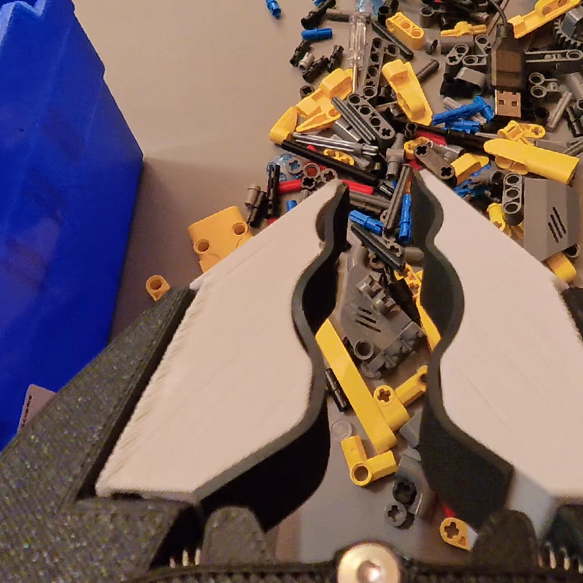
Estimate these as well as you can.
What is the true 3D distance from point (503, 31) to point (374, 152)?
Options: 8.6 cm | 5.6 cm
8.6 cm
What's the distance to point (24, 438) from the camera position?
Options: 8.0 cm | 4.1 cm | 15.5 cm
8.0 cm
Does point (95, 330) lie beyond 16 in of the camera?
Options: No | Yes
No
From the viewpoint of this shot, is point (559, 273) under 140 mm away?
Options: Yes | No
No
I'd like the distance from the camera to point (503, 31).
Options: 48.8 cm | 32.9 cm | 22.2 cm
22.2 cm
